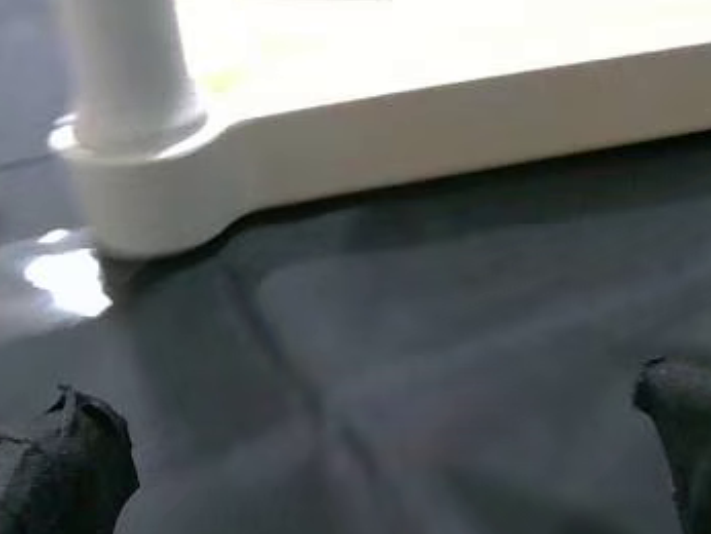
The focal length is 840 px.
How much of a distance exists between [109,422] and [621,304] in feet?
0.534

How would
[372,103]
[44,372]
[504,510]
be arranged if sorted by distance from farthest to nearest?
[372,103] > [44,372] > [504,510]

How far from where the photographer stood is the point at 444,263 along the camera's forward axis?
0.810ft

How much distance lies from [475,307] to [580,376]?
0.037m

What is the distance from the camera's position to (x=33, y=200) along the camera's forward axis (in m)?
0.293

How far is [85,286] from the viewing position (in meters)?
0.244

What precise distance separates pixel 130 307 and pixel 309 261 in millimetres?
53

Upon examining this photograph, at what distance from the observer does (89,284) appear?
245 millimetres

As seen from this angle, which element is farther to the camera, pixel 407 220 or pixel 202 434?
pixel 407 220

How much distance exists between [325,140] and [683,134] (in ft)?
0.455

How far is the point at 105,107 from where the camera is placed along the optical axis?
0.756ft

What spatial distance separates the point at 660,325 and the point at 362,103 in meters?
0.111

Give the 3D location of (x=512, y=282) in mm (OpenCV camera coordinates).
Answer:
(44, 5, 238)

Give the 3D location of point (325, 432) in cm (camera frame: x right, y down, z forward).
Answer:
(-0.7, 3.7, 18.8)

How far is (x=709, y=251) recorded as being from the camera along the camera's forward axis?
0.249 meters

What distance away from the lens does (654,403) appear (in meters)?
0.103

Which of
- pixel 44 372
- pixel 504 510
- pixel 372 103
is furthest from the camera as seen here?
pixel 372 103

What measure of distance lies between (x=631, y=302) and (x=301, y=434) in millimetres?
99

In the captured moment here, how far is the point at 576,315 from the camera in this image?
0.733 ft

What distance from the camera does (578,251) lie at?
0.251 metres

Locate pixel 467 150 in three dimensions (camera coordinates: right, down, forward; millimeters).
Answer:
(38, -38, 287)

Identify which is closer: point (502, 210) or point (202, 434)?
point (202, 434)

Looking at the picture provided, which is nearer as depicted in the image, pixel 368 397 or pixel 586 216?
pixel 368 397
